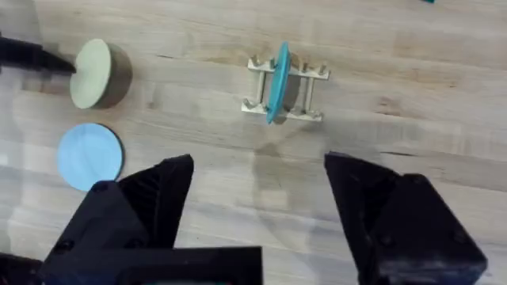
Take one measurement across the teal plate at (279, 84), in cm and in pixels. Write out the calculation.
Actual span ≈ 10.4 cm
Edges: (271, 122), (287, 43)
Apparent span = sqrt((287 - 271)^2 + (122 - 43)^2) = 81 px
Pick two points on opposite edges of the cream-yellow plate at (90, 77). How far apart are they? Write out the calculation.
Actual span ≈ 11.8 cm
Edges: (82, 108), (100, 39)
Apparent span = sqrt((100 - 82)^2 + (108 - 39)^2) = 71 px
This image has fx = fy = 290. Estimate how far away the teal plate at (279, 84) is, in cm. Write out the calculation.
Distance = focal length * actual span / apparent span = 290 * 10.4 / 81 = 37.2 cm
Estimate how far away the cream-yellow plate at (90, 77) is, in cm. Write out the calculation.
Distance = focal length * actual span / apparent span = 290 * 11.8 / 71 = 48.2 cm
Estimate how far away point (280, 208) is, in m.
0.465
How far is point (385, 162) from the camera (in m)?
0.451
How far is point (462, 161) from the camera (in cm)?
44.1
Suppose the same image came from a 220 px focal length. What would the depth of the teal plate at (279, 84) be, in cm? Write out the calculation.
Distance = focal length * actual span / apparent span = 220 * 10.4 / 81 = 28.2 cm
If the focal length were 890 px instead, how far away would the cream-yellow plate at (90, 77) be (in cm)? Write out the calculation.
Distance = focal length * actual span / apparent span = 890 * 11.8 / 71 = 147.9 cm
